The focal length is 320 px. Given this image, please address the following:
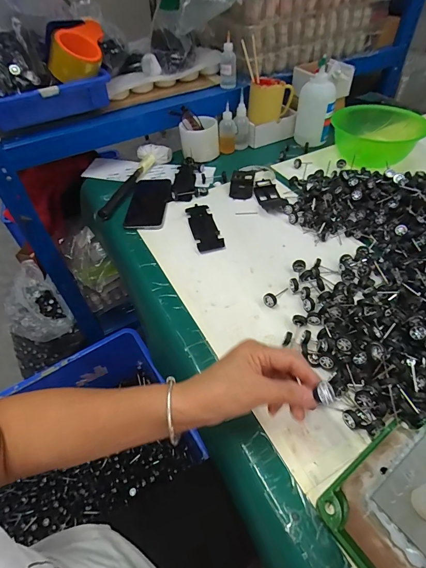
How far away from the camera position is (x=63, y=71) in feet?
2.192

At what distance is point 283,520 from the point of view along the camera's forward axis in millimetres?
308

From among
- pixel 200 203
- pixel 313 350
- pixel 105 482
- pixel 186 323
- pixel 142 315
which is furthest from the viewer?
pixel 142 315

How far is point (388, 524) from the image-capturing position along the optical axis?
0.898ft

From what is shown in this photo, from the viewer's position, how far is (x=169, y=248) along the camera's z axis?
568 millimetres

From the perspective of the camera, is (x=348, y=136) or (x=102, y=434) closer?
(x=102, y=434)

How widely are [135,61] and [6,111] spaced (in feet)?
1.090

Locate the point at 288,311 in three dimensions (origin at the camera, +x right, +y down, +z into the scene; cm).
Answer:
(11.0, 3.9, 47.1)

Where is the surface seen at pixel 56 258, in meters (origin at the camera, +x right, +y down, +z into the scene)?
(-0.420, -0.067, 0.869)

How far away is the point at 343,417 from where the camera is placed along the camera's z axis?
36.3 cm

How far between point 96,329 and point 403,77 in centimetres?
132.2

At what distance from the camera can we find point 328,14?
80.7 cm

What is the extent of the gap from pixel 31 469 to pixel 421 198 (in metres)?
0.665

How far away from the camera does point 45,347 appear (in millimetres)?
1207

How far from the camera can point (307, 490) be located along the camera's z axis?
0.323m

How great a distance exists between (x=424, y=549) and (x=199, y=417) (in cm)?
20.6

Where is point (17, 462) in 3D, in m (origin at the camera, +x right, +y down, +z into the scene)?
(-0.192, 0.175, 0.318)

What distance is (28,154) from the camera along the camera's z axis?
0.656m

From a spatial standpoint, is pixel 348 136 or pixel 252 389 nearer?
pixel 252 389

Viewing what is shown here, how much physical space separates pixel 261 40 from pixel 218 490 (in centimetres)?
94.5

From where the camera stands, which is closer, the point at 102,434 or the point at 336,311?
the point at 102,434

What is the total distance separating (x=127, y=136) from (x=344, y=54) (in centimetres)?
66.1

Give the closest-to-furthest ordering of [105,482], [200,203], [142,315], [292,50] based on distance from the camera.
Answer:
[200,203]
[292,50]
[105,482]
[142,315]
